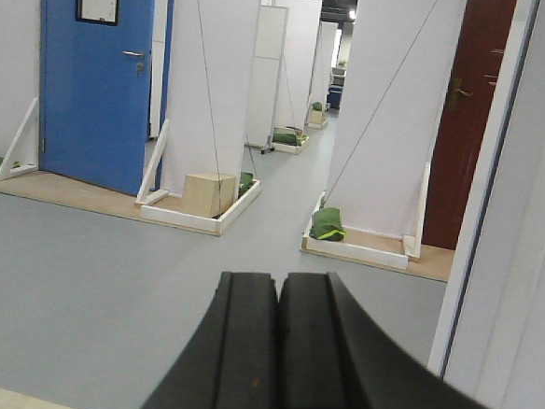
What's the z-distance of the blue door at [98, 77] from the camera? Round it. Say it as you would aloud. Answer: three hundred twenty-five centimetres
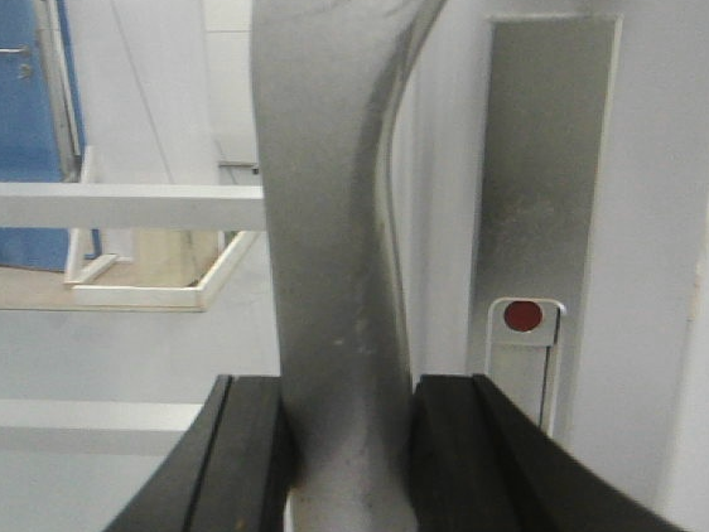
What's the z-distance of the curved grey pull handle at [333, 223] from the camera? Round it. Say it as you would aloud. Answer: nine centimetres
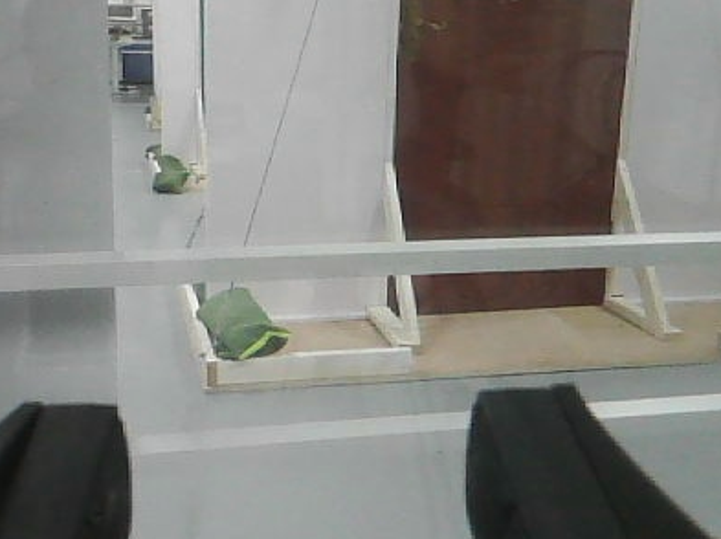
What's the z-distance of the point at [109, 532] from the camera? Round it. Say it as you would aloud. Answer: ten centimetres
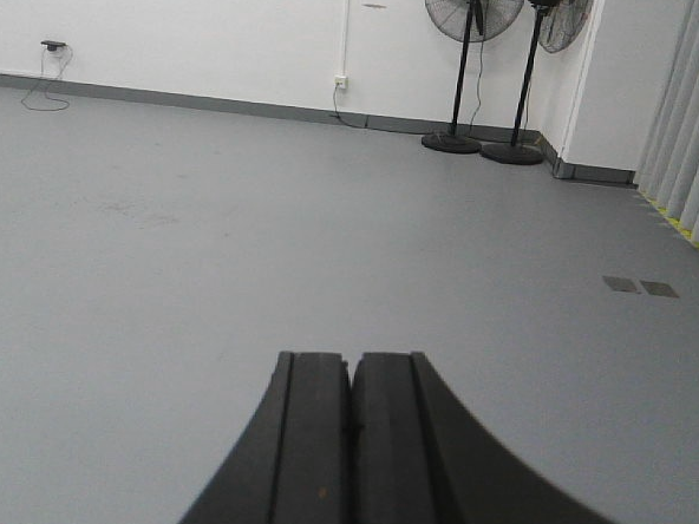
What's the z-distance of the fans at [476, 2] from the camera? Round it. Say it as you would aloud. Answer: three hundred seventy-three centimetres
